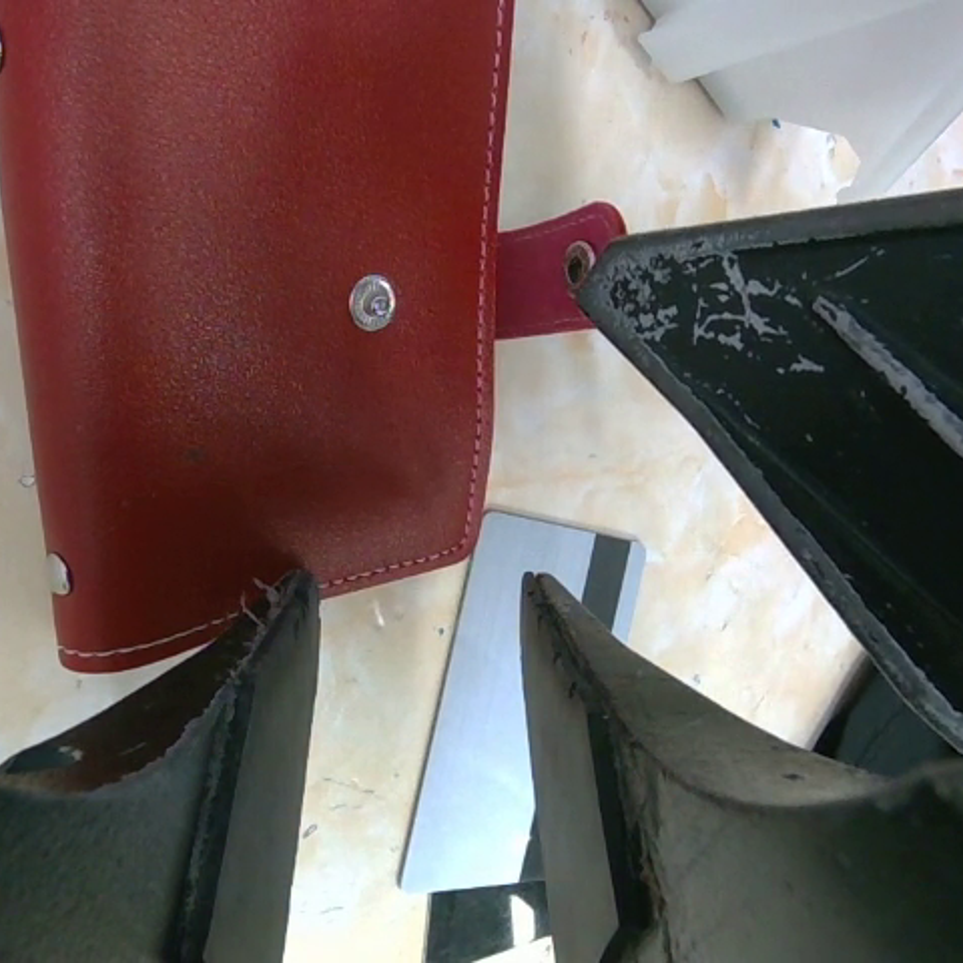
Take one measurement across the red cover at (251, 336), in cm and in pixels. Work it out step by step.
True size ≈ 7.7 cm
Edges: (21, 336), (492, 336)
Size in the image = 492 - 21 = 471 px
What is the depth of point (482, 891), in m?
0.201
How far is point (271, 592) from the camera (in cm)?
13.5
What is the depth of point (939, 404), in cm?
9.8
